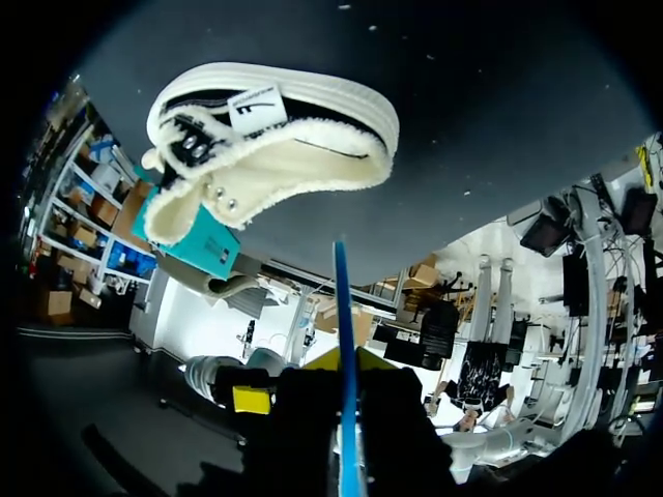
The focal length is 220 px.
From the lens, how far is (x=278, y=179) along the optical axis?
6.66 inches

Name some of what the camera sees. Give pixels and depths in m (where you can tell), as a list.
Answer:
- teal box (196, 242): 0.427 m
- shoe (268, 145)
- insole (345, 311)

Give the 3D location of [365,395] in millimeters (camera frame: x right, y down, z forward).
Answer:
(7, 48, 70)

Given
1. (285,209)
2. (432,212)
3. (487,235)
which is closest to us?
(432,212)

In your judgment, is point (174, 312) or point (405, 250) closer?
point (405, 250)

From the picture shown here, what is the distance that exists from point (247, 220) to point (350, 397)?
154 mm

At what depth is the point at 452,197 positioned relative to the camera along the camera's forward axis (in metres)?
0.198

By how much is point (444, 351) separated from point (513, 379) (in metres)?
2.164

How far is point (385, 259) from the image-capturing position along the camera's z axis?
0.438 m

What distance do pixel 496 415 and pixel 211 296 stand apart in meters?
4.927

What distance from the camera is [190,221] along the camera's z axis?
148mm

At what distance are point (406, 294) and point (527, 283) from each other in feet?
5.098

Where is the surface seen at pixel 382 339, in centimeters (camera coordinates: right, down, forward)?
(56.4, 113.6, 314.6)

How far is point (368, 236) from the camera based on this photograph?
360 mm

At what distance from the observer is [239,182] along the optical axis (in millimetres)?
167

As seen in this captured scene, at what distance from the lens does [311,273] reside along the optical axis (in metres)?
1.426

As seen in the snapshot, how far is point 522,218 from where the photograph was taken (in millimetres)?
692

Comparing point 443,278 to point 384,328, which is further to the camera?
point 384,328
